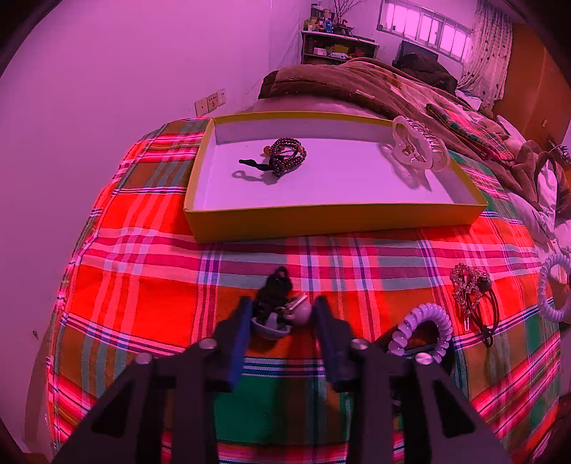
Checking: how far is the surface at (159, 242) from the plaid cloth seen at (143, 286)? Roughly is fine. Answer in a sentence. They're about 35 mm apart.
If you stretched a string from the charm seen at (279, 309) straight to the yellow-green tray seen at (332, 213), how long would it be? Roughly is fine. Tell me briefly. Approximately 67 mm.
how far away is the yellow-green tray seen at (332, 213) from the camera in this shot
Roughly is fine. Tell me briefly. 134 mm or so.
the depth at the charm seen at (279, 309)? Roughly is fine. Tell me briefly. 112 mm, roughly.
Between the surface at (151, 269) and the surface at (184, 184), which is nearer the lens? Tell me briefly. The surface at (151, 269), by the look of it.
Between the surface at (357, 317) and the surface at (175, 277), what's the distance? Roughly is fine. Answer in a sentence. That's roughly 117 mm.
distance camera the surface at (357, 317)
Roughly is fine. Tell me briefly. Somewhere near 123 mm.
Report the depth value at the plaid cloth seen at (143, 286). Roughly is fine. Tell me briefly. Around 124 mm.
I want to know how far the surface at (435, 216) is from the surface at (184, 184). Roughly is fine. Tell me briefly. Best guess: 223 mm.
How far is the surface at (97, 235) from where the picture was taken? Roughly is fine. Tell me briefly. Maybe 144 mm.
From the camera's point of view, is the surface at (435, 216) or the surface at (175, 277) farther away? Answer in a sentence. The surface at (435, 216), it's more distant.
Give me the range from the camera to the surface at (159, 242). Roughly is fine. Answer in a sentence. I'd estimate 143 mm.
